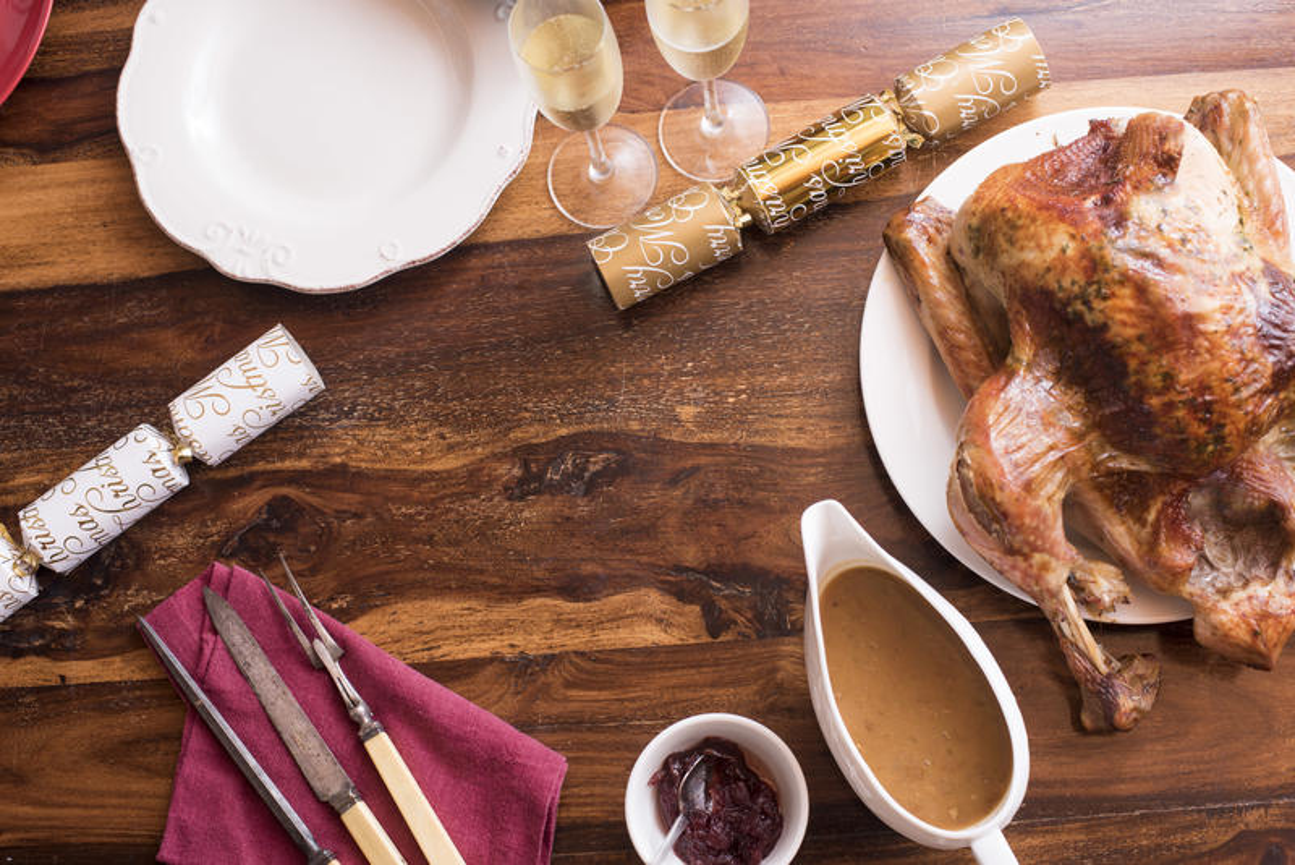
<question>What's the distance from my viewpoint to the metal knife blade seen at x=282, y=708?</question>
<answer>About 32.2 inches</answer>
<question>What's the 3D distance the gold foil cracker seen at x=819, y=164 to the metal knife blade seen at x=282, y=708?</question>
<answer>About 18.0 inches</answer>
<question>what is distance between the brown gravy seen at x=913, y=700 and the glass base seen at x=711, y=138</question>
<answer>About 15.0 inches</answer>
<question>How far apart are the surface at x=386, y=83 and the surface at x=785, y=702 in real space, point to point?</question>
<answer>About 18.5 inches</answer>
<question>The glass base seen at x=711, y=138 nearer to the lens than the brown gravy?</question>
<answer>No</answer>
<question>Is the camera more than 20 inches away from the gold foil cracker seen at x=819, y=164?</question>
<answer>Yes</answer>
<question>Along the viewing direction, how far away is the surface at x=785, y=702?</question>
<answer>About 32.6 inches</answer>
<question>Can you measure the surface at x=159, y=62 to the surface at x=309, y=243?</question>
<answer>About 6.4 inches</answer>
